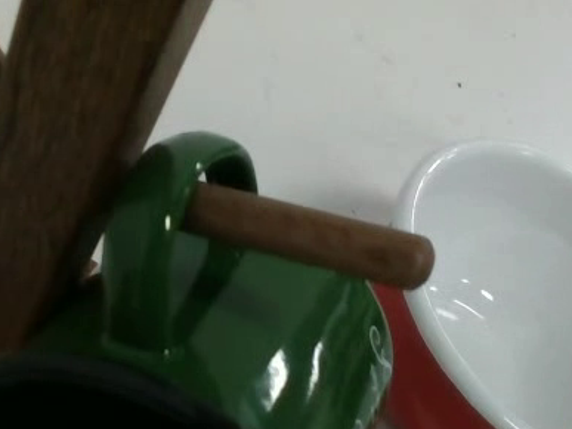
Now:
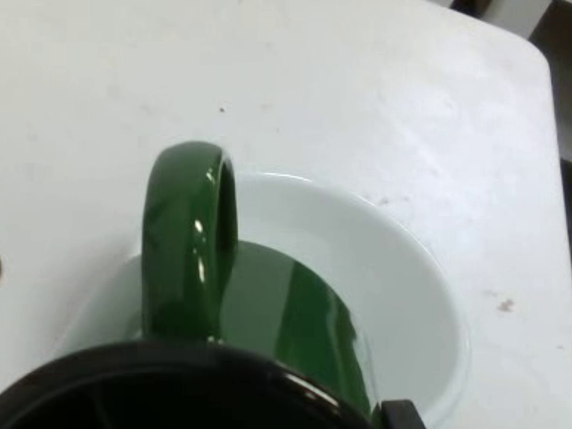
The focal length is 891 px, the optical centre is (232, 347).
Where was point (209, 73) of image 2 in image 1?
[451, 43]
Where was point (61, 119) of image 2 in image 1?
[305, 45]
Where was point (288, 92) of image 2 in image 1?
[524, 86]
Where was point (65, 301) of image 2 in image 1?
hidden
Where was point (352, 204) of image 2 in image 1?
out of view
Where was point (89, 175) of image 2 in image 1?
[324, 111]
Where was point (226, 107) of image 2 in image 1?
[464, 82]
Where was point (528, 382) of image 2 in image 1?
out of view
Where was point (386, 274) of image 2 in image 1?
out of view
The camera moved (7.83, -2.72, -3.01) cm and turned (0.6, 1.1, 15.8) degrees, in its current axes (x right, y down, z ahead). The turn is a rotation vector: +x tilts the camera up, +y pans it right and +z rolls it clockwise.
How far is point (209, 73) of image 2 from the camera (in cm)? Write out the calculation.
In image 1: (451, 43)
Lens distortion: small
Without the rotation = (451, 43) rotated by (-0.6, -1.1, -15.8) degrees = (343, 9)
Shift in x = 343 - 209 = 134 px
Pixels from centre = 343 - 232 = 111 px
Depth = (focal length * move right - pixels from centre * move ahead) / shift = (891 * 7.83 - 111 * (-3.01)) / 134 = (6976.53 - (-334.11)) / 134 = 7310.64 / 134 = 54.6 cm
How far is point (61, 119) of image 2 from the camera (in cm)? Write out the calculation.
In image 1: (305, 45)
Lens distortion: small
Without the rotation = (305, 45) rotated by (-0.6, -1.1, -15.8) degrees = (204, 49)
Shift in x = 204 - 61 = 143 px
Pixels from centre = 204 - 232 = -28 px
Depth = (focal length * move right - pixels from centre * move ahead) / shift = (891 * 7.83 - (-28) * (-3.01)) / 143 = (6976.53 - 84.28) / 143 = 6892.25 / 143 = 48.2 cm
